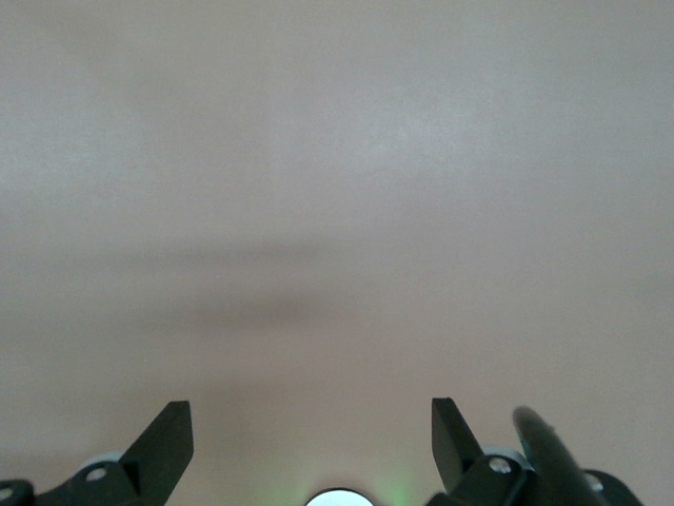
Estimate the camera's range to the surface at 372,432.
It's about 71.2cm away.
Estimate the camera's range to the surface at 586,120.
It's about 61.3cm away.
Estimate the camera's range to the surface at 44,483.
It's about 73.5cm away.
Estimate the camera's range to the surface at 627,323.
It's about 67.1cm away.
